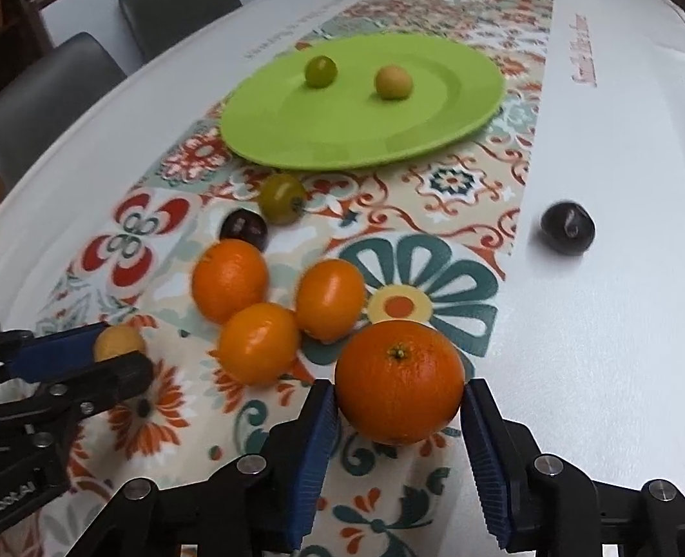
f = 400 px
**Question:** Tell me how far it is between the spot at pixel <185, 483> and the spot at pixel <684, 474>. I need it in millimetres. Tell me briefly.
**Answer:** Around 212 millimetres, point to point.

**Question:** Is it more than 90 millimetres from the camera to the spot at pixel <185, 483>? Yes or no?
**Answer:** Yes

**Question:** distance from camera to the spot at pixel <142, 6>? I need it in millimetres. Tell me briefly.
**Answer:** Somewhere near 809 millimetres.

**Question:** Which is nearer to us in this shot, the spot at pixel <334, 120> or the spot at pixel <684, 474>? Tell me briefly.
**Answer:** Pretty sure it's the spot at pixel <684, 474>.

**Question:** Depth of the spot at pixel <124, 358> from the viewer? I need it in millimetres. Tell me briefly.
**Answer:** 139 millimetres or so.

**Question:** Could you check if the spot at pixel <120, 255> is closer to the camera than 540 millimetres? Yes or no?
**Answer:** Yes

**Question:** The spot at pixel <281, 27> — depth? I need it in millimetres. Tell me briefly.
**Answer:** 484 millimetres, roughly.

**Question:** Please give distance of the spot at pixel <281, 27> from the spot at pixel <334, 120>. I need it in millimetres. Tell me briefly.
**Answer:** Looks like 330 millimetres.

